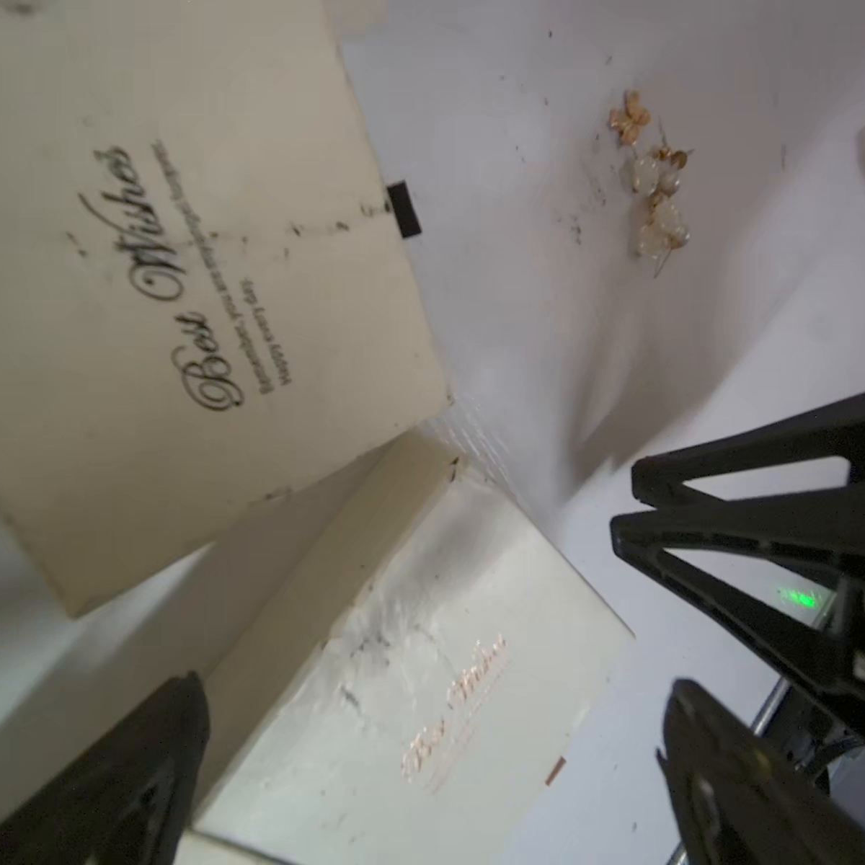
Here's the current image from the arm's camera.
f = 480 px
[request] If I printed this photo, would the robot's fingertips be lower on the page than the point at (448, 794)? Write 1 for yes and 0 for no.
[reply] 0.
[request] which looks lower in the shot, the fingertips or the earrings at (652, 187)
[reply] The fingertips.
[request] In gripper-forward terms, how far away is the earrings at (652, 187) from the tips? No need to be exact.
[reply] 12 centimeters.
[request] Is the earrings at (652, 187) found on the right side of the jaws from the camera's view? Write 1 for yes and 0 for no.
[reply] 1
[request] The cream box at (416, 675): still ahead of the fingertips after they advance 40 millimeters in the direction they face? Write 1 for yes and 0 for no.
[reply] 0
